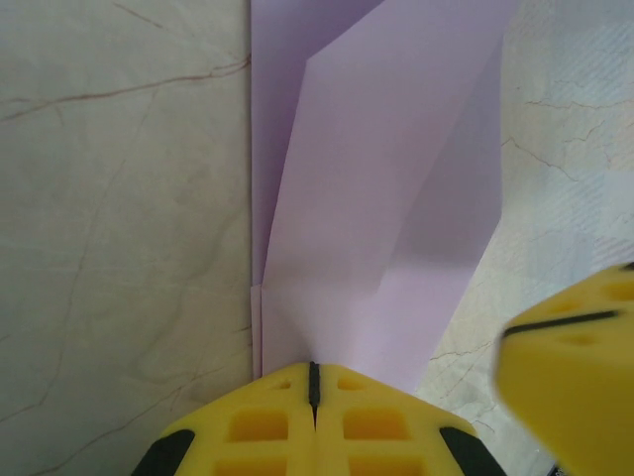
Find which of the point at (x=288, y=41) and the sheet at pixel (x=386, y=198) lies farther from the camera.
the sheet at pixel (x=386, y=198)
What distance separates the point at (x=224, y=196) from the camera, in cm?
~7.1 centimeters
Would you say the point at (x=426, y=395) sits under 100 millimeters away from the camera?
no
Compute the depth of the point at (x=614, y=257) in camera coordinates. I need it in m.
~0.296 meters
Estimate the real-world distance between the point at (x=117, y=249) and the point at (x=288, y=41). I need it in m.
~0.049 meters
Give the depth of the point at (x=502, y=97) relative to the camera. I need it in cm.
~13.2 centimeters
